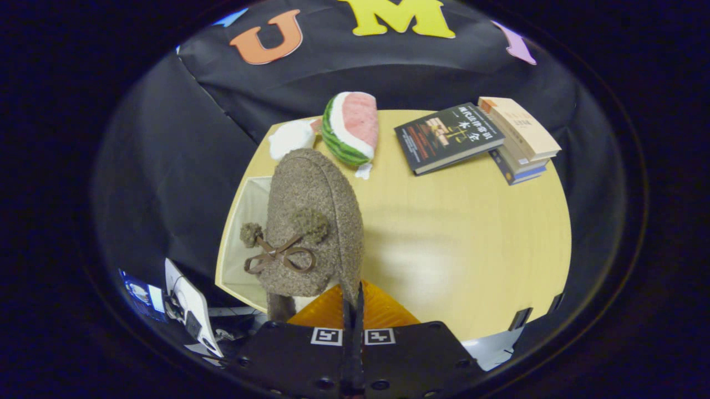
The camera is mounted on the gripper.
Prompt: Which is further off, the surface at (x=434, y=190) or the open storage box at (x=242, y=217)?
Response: The surface at (x=434, y=190) is the more distant one.

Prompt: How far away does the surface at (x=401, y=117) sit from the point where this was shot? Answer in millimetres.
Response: It's about 548 millimetres away.

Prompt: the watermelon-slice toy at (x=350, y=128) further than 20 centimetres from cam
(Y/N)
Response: Y

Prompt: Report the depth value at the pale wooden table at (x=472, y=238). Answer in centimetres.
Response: Somewhere near 33.9 centimetres.

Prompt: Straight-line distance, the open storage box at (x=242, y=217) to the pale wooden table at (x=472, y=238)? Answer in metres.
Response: They're about 0.512 metres apart.

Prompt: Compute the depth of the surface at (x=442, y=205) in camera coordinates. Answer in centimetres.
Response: It's roughly 39.3 centimetres from the lens.

